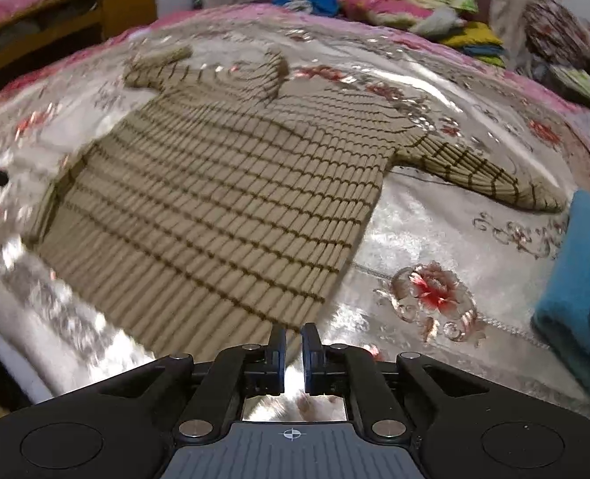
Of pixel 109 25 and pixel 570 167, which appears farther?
pixel 109 25

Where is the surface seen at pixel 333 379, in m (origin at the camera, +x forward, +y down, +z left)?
(0.088, 0.040, -0.011)

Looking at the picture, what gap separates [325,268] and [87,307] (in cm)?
19.8

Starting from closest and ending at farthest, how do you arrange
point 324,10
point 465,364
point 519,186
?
point 465,364 < point 519,186 < point 324,10

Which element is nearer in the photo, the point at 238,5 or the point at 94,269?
the point at 94,269

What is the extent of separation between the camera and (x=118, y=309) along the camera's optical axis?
0.738ft

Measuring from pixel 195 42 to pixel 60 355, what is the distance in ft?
2.676

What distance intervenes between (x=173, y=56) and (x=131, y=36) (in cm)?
49.2

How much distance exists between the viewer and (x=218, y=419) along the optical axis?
0.190ft

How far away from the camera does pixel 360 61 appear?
26.34 inches

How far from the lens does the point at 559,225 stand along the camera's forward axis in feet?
1.151

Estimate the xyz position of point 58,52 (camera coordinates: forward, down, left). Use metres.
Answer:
(0.978, -0.822, 1.011)

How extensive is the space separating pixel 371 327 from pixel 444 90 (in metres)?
0.605

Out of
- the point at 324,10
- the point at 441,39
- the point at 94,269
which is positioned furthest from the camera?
the point at 324,10

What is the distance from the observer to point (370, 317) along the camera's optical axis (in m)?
0.243

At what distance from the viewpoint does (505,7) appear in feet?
4.364

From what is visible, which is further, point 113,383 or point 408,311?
point 408,311

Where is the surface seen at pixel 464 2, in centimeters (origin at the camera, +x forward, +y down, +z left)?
(130.0, -132.8, -93.6)

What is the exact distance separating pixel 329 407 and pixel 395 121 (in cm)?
41.3

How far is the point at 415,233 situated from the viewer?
12.00 inches

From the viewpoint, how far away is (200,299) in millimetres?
237

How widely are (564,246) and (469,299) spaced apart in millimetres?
161

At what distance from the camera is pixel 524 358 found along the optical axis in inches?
8.86
